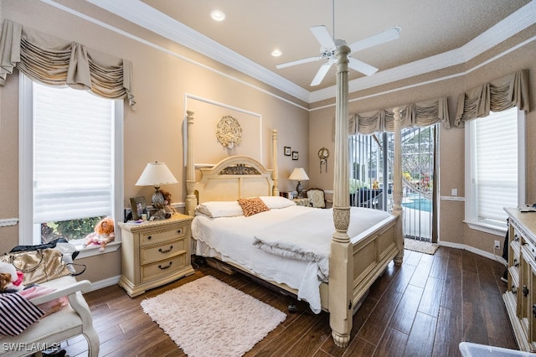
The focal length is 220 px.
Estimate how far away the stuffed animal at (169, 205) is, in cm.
271.1
